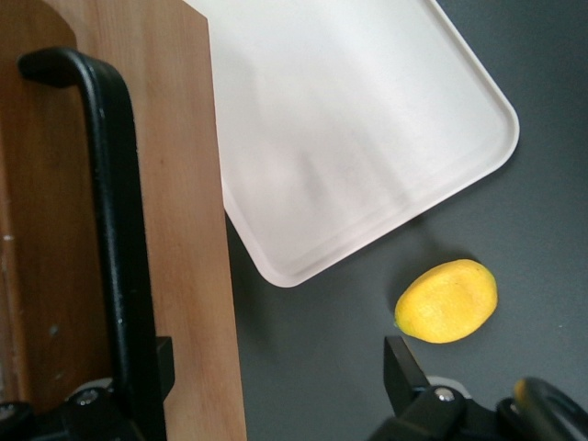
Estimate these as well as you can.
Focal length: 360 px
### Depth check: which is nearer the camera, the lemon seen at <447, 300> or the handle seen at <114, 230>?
It's the handle.

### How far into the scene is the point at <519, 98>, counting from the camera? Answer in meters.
About 0.277 meters.

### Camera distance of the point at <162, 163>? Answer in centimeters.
Depth: 17.5 centimeters.

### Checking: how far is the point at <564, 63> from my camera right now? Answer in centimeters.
I'd say 26.4 centimeters.

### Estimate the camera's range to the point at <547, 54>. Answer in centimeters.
Maybe 26.8 centimeters.

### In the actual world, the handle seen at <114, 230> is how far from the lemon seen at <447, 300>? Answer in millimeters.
It's about 248 millimeters.

